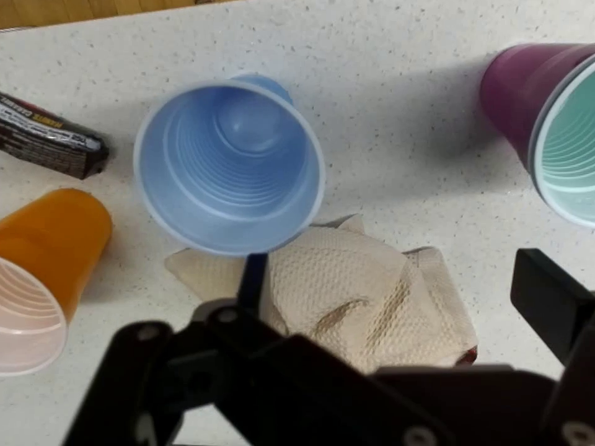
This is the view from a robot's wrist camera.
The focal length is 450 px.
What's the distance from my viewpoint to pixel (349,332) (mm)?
350 mm
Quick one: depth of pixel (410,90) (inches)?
12.3 in
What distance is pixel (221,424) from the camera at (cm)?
48.3 cm
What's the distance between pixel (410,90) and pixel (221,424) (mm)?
383 mm
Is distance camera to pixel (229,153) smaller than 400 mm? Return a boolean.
true
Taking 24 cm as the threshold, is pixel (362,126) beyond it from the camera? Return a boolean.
true
